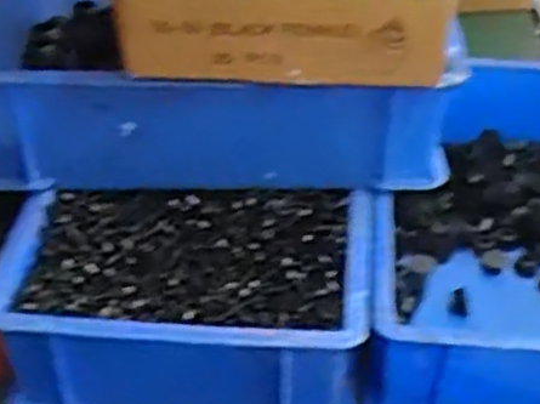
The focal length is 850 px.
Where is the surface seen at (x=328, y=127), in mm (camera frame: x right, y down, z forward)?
(34, -44, 501)

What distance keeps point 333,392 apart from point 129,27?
8.89 inches

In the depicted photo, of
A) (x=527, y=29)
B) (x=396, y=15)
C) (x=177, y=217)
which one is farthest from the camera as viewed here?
(x=527, y=29)

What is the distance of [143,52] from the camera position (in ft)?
1.49

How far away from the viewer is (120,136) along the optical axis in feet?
1.64

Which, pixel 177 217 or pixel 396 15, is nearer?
pixel 396 15

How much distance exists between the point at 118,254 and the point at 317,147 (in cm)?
13.5

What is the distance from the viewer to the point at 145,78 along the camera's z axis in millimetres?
465

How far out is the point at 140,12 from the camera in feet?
1.44

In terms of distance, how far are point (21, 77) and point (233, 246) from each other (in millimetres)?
157

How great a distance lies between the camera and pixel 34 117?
482mm

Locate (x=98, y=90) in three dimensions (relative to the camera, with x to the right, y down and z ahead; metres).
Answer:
(-0.091, -0.060, 0.467)

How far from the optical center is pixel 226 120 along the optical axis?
0.49 meters

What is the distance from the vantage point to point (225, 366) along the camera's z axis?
1.475 ft

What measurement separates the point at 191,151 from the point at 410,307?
0.17 metres

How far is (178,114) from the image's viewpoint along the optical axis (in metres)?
0.49

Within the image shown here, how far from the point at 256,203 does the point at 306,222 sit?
3.5cm

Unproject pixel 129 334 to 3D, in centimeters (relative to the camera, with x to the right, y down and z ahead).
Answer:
(-7.0, 6.6, 43.3)

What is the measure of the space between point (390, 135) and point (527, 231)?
0.540 feet

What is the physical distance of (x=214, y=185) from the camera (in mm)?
531

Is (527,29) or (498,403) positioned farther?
(527,29)

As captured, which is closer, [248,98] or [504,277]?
[248,98]

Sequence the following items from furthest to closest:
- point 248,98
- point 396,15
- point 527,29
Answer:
point 527,29 → point 248,98 → point 396,15
